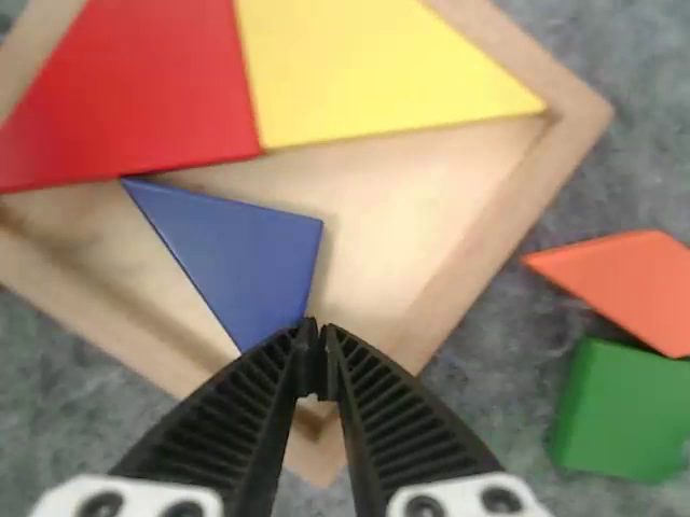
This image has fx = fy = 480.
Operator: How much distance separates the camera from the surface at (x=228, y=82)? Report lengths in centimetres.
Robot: 11.2 cm
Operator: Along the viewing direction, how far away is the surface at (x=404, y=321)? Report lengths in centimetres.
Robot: 12.8 cm
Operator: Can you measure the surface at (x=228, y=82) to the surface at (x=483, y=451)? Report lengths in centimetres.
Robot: 9.4 cm
